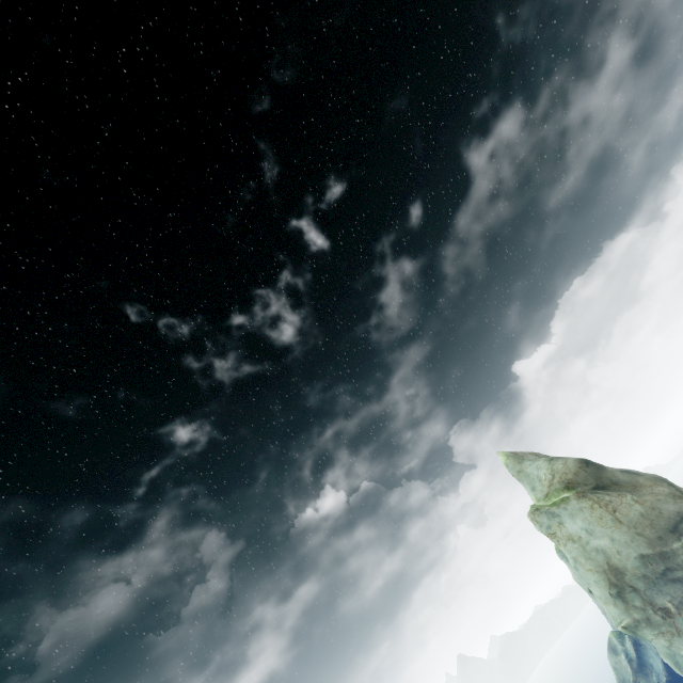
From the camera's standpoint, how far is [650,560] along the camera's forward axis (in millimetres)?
28531

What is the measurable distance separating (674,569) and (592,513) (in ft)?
19.9

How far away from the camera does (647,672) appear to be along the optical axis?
1480 inches

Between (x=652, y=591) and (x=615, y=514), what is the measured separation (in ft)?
18.7

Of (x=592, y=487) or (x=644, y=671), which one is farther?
(x=644, y=671)

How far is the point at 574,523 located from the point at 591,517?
169 centimetres

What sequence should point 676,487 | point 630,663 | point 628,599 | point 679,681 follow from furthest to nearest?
point 630,663 > point 679,681 > point 676,487 > point 628,599

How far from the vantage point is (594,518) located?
32062 mm

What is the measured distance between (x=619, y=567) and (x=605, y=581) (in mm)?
1706

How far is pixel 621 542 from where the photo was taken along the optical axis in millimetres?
29984

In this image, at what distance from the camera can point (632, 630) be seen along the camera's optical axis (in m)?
27.8

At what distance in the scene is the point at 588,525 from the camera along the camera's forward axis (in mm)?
32125

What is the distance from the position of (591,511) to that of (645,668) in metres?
23.1

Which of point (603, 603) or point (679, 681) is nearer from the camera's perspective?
point (603, 603)

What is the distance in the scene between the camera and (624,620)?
28.3m

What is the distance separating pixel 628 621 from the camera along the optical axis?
2809cm

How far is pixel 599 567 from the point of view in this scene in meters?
30.3

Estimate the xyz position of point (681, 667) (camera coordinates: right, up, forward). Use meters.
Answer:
(26.90, -25.81, 27.03)

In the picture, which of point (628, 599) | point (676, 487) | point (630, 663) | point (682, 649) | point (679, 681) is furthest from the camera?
point (630, 663)

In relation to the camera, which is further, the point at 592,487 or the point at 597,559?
the point at 592,487

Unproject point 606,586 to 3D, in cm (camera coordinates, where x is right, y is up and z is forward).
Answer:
(2304, -2128, 2967)

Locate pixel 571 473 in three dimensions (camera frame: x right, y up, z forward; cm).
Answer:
(2399, -1375, 3562)

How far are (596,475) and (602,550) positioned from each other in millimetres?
7017
